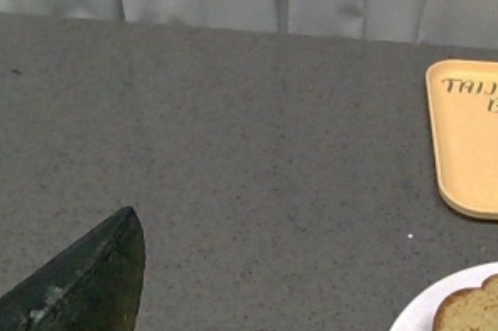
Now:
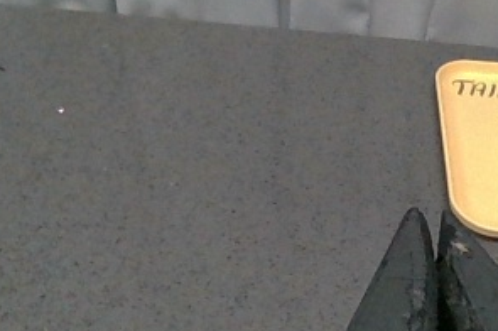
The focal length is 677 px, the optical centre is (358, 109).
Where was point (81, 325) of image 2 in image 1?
hidden
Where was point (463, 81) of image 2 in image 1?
[452, 80]
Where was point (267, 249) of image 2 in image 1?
[269, 230]
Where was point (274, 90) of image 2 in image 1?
[274, 89]
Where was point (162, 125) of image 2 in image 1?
[170, 122]
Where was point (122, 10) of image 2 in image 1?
[129, 18]
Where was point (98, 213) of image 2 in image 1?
[112, 200]
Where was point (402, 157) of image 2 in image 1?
[395, 149]
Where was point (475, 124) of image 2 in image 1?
[463, 118]
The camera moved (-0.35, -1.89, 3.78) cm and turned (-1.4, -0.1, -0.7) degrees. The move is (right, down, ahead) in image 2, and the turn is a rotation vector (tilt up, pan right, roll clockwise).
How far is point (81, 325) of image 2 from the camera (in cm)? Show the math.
Match in image 1: hidden, so can't triangulate
Depth by eye ≈ 39.4 cm
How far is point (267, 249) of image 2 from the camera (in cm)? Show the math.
Match in image 1: (269, 230)
Lens distortion: small
With the camera's turn undone = (269, 230) rotated by (1.4, 0.1, 0.7) degrees = (269, 212)
Shift in y = 212 - 249 = -37 px
Pixels from centre = 212 - 109 = 103 px
Depth = (focal length * move down - pixels from centre * move ahead) / shift = (677 * (-1.89) - 103 * 3.78) / (-37) = (-1279.53 - 389.34) / (-37) = -1668.87 / (-37) = 45.1 cm
